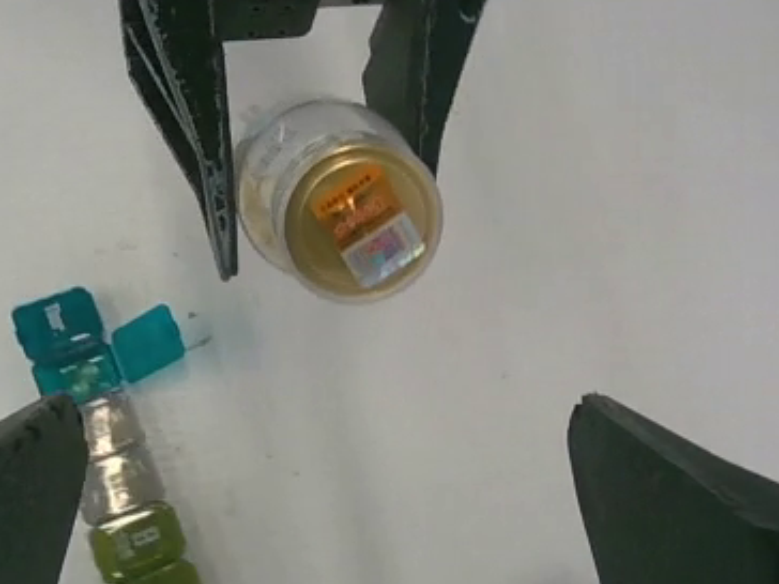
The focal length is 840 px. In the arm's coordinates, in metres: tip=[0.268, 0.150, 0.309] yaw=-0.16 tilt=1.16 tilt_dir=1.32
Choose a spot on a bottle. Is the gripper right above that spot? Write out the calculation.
Bottle: at (341, 204)
Spot straight below the gripper: (222, 501)
Error right in the picture ≈ 0.008 m
Error up in the picture ≈ 0.053 m
Picture right, in the arm's axes = (cos(yaw), sin(yaw)) = (cos(-0.16), sin(-0.16)) = (0.987, -0.159)
Picture up, in the arm's axes = (-sin(yaw), cos(yaw)) = (0.159, 0.987)
Move = error right × picture right + error up × picture up = 0.008 × (0.987, -0.159) + 0.053 × (0.159, 0.987) = (0.016, 0.051) m
Target = tip + move = (0.268, 0.150) + (0.016, 0.051) = (0.284, 0.201) m
Length of the move = √(0.016² + 0.051²) = 0.053 m
Lined up (within 0.02 m)? 0.053 ≥ 0.02, so no
